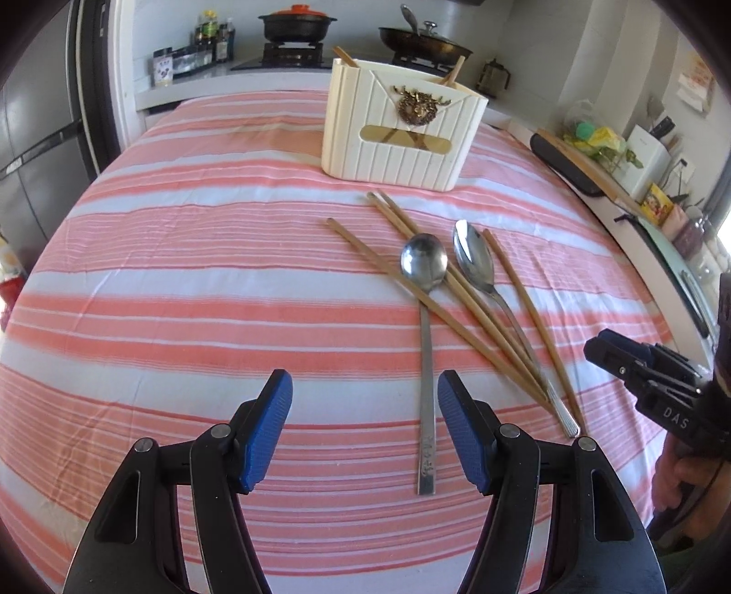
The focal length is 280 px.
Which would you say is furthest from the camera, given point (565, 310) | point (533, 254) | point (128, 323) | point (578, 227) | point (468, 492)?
point (578, 227)

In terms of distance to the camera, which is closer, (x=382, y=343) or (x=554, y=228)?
(x=382, y=343)

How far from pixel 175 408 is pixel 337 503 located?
100mm

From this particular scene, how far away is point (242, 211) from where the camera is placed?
0.732 feet

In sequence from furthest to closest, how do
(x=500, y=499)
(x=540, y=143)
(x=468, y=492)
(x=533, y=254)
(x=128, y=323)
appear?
(x=540, y=143) → (x=533, y=254) → (x=128, y=323) → (x=468, y=492) → (x=500, y=499)

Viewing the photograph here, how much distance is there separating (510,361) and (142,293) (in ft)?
0.887

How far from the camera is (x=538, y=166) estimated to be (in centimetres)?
50.9

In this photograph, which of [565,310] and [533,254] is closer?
[565,310]

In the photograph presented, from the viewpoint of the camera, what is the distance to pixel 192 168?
25.7 centimetres

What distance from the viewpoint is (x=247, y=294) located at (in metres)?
0.176

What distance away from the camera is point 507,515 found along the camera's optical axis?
0.140 ft

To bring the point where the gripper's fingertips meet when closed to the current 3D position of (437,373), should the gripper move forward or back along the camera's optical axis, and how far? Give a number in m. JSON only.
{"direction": "forward", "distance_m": 0.035}

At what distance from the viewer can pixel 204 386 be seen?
0.442 feet

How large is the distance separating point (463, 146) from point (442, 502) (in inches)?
12.26

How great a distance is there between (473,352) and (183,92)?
781mm

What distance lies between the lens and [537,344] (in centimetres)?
19.5

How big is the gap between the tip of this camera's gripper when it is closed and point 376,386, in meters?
0.029

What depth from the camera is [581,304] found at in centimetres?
23.6

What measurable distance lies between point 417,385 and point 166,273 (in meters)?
0.192

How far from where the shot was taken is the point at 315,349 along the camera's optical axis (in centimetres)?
16.3

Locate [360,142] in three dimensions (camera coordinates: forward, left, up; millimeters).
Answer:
(247, 2, 157)

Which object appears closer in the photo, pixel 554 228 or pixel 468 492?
pixel 468 492

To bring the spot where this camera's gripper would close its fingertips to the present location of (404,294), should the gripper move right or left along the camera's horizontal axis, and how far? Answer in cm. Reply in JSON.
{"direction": "right", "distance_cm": 3.0}

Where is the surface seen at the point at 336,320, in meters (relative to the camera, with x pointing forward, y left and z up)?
(0.177, 0.017, -0.011)

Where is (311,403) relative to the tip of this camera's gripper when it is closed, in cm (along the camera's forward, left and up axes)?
(1.2, 2.7, -1.9)

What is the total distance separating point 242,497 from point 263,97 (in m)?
0.662

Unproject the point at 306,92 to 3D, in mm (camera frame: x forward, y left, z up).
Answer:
(502, 128, 477)
